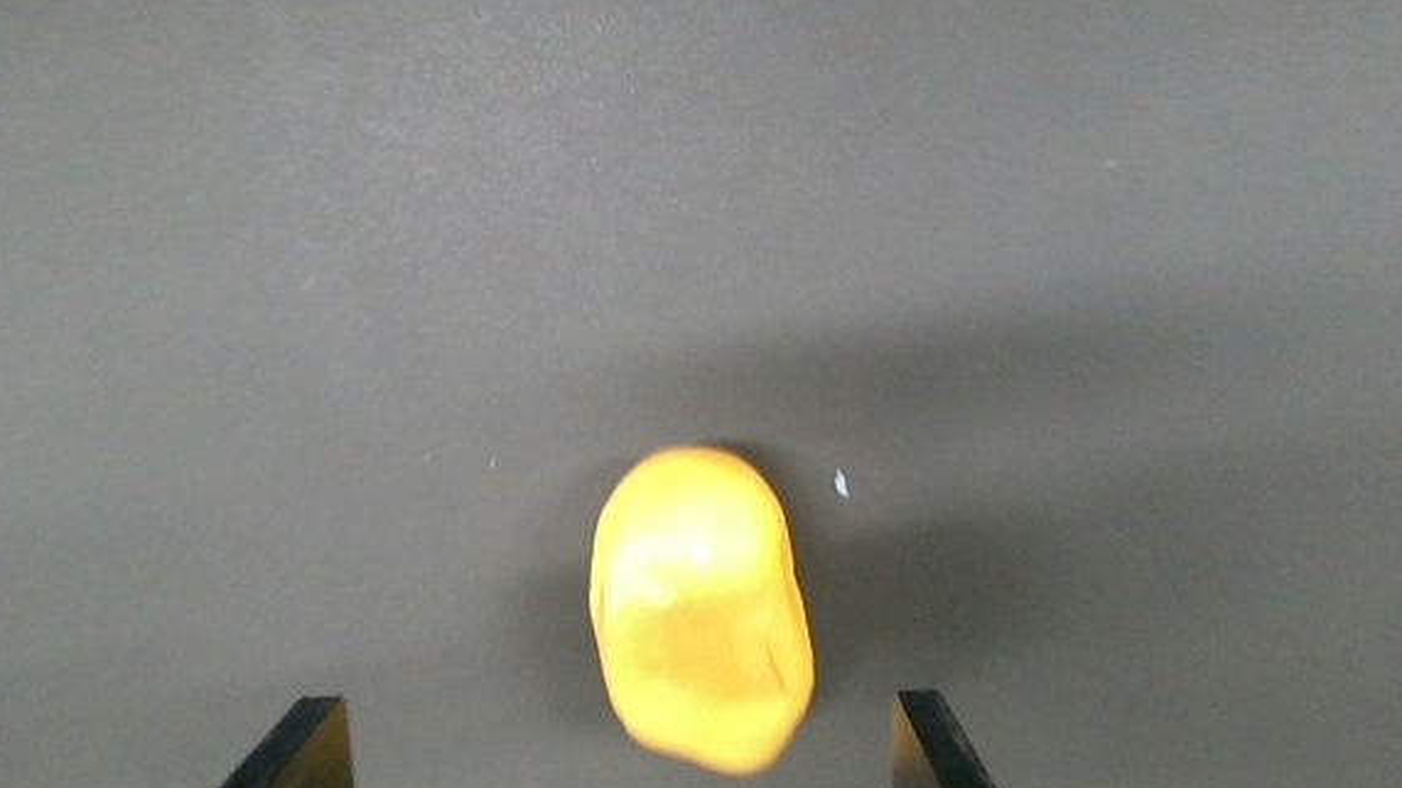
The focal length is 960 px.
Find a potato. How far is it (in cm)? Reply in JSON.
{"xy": [698, 607], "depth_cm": 25.2}
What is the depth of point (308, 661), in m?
0.302
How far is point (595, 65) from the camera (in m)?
0.270
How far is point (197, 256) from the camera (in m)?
0.280
